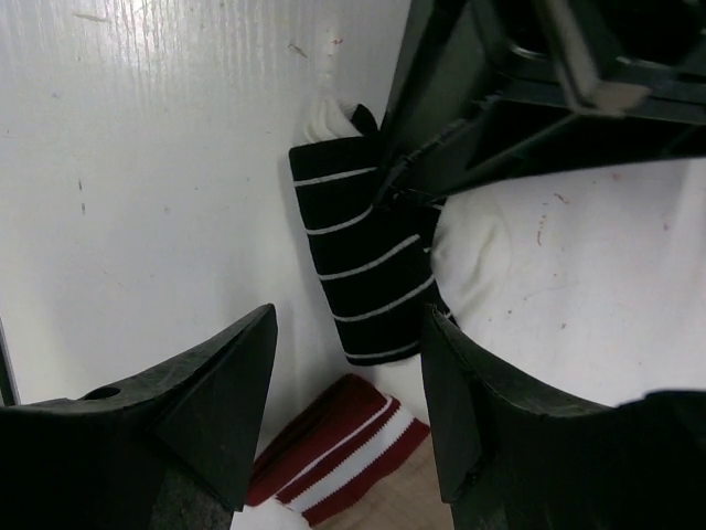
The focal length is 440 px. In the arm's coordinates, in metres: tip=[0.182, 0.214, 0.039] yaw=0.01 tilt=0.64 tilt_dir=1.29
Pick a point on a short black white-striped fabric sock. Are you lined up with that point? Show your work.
Short black white-striped fabric sock: pixel (371, 260)
Where the gripper would land, going straight down: (343, 309)
Error right in the picture ≈ 0.010 m
Error up in the picture ≈ 0.018 m
Picture right, in the arm's axes = (cos(yaw), sin(yaw)) = (cos(0.01), sin(0.01)) = (1.000, 0.010)
Picture up, in the arm's axes = (-sin(yaw), cos(yaw)) = (-0.010, 1.000)
Move = error right × picture right + error up × picture up = 0.010 × (1.000, 0.010) + 0.018 × (-0.010, 1.000) = (0.010, 0.018) m
Target = tip + move = (0.182, 0.214) + (0.010, 0.018) = (0.192, 0.232) m
Length of the move = √(0.010² + 0.018²) = 0.021 m
Lined up (within 0.02 m)? 0.021 ≥ 0.02, so no
